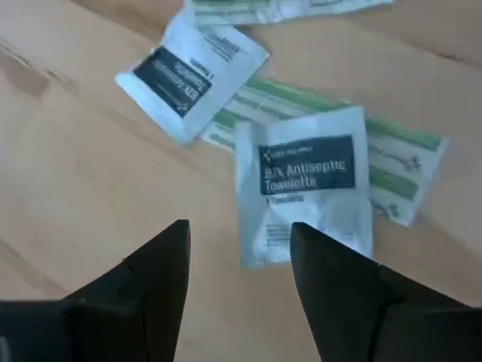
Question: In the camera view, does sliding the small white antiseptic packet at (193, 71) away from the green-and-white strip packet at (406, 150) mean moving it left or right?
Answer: Left.

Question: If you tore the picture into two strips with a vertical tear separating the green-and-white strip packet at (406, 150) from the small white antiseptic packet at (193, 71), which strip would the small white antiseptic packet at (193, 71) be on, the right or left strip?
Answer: Left.

